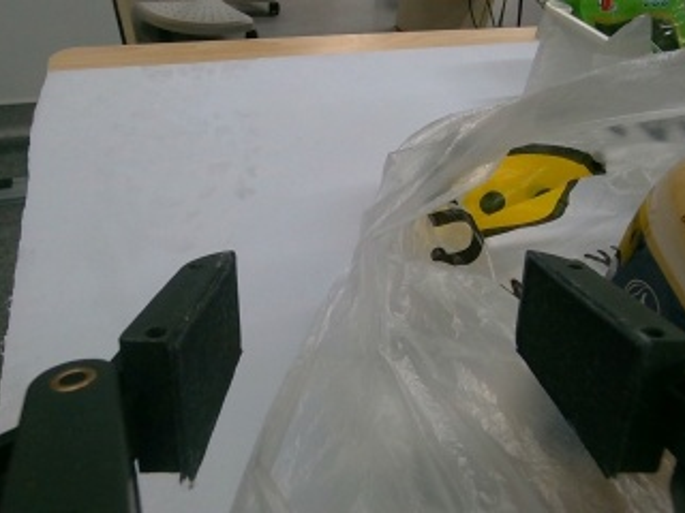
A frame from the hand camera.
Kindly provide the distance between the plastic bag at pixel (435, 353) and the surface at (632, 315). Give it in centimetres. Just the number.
13.2
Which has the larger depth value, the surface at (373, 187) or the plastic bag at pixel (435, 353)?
surface at (373, 187)
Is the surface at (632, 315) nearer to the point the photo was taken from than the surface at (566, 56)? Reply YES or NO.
YES
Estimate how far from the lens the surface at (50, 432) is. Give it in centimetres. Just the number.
5.3
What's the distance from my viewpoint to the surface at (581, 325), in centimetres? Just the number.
8.2
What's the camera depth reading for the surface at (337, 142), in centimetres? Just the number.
33.0
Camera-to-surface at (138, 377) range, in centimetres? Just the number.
6.6
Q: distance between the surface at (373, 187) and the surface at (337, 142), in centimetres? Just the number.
5.4
